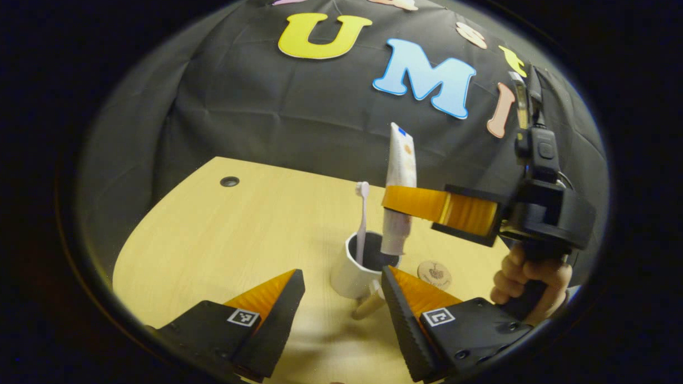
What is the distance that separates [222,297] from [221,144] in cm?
68.5

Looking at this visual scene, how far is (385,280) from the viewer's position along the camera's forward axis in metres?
0.119

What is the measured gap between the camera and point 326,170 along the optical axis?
721 mm

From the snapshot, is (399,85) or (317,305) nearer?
(317,305)

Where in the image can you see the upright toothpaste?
(400, 175)

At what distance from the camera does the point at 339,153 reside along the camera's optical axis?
675mm

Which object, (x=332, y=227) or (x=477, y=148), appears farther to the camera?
(x=477, y=148)

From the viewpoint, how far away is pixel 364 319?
229 millimetres

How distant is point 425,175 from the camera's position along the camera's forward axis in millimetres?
714

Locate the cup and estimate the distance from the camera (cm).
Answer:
[357,267], 21.9 cm

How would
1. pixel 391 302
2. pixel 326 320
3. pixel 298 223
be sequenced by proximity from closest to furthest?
pixel 391 302 < pixel 326 320 < pixel 298 223

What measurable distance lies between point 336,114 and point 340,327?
68.0cm

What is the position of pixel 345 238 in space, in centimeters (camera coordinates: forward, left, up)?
(39.1, -1.0, -11.9)

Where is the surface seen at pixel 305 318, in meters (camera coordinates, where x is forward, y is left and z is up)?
(0.212, 0.058, -0.229)

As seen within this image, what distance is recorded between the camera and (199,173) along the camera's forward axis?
0.445 meters

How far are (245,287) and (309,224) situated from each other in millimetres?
216

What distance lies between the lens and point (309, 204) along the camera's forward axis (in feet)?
1.530

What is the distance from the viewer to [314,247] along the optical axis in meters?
0.346

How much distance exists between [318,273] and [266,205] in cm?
23.2
